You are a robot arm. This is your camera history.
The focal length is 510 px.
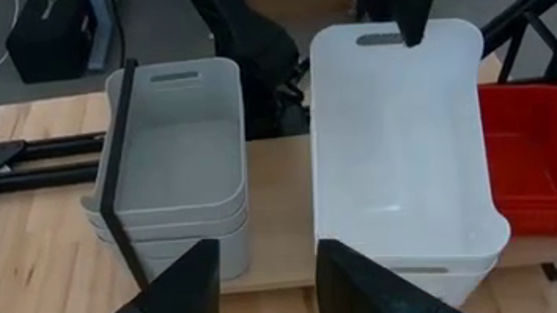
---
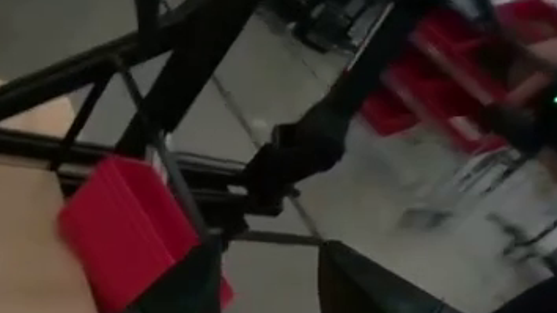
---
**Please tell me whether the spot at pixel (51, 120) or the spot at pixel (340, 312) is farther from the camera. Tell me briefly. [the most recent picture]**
I think the spot at pixel (51, 120).

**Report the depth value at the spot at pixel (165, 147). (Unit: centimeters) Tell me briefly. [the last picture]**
About 51.6 centimeters from the camera.

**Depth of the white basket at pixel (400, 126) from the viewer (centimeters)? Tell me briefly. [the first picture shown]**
I'd estimate 46.3 centimeters.

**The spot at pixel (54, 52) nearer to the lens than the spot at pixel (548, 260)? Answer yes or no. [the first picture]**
no

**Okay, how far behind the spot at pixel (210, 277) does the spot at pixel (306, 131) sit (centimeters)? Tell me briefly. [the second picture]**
It's 60.0 centimeters deeper.

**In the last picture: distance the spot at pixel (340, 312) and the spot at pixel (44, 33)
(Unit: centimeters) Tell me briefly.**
About 263.4 centimeters apart.

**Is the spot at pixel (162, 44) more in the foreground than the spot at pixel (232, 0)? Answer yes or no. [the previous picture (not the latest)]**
no

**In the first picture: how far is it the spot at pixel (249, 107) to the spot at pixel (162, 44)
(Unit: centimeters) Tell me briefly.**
They're about 193.2 centimeters apart.

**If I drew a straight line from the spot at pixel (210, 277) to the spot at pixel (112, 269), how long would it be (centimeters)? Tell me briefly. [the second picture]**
About 33.3 centimeters.

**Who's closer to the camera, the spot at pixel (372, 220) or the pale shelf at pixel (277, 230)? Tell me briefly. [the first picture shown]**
The spot at pixel (372, 220) is closer to the camera.

